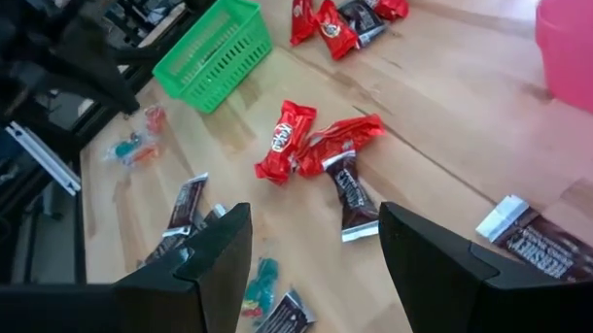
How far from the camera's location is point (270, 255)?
26.6 centimetres

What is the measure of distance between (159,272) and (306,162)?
0.217 metres

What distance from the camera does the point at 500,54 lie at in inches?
9.70

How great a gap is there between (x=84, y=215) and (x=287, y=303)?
0.382m

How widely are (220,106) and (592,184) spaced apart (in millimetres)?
366

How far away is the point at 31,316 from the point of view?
0.033 meters

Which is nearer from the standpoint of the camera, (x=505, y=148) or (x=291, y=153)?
(x=505, y=148)

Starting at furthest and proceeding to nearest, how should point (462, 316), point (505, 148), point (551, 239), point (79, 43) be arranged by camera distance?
point (79, 43)
point (505, 148)
point (551, 239)
point (462, 316)

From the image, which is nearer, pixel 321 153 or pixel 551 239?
pixel 551 239

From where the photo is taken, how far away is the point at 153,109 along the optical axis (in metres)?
0.492

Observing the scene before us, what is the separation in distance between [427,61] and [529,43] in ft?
0.240

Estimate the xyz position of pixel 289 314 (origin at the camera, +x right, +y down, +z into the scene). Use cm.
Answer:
(-0.5, 10.5, 22.5)

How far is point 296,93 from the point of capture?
1.138 feet

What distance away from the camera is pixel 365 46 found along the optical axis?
32.7 cm

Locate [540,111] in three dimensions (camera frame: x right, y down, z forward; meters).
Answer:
(0.165, -0.037, 0.212)

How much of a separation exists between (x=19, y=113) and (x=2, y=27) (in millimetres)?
107

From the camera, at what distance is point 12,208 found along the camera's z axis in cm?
58.6

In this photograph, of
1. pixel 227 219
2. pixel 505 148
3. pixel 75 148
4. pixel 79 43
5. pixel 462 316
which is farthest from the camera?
pixel 75 148

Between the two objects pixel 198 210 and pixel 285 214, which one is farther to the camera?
pixel 198 210

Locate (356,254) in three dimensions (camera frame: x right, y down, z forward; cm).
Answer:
(4.3, 6.4, 23.0)

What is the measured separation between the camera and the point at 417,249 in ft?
0.267

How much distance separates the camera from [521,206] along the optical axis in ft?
0.618

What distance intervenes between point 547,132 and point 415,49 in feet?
0.440
